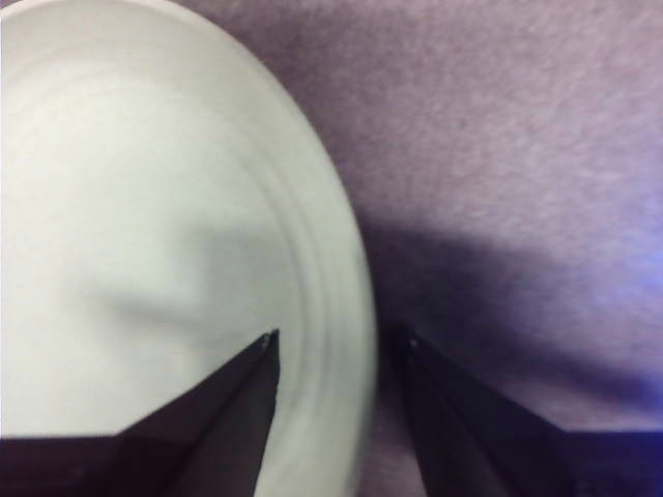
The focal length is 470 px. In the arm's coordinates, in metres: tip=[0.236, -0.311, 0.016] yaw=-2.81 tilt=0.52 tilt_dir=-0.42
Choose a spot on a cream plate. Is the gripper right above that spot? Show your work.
Cream plate: at (178, 223)
Going straight down, the gripper lands at: (338, 344)
Gap right in the image: about -0.048 m
Gap up in the image: about 0.036 m
Image right, in the arm's axes = (cos(yaw), sin(yaw)) = (cos(-2.81), sin(-2.81)) = (-0.946, -0.326)
Image up, in the arm's axes = (-sin(yaw), cos(yaw)) = (0.326, -0.946)
Move = gap right * image right + gap up * image up = -0.048 * (-0.946, -0.326) + 0.036 * (0.326, -0.946) = (0.057, -0.018) m
Target = tip + move = (0.236, -0.311) + (0.057, -0.018) = (0.293, -0.329) m
Length of the move = sqrt(0.057^2 + (-0.018)^2) = 0.060 m
Lined up (within 0.02 m)? 0.060 >= 0.02, so no
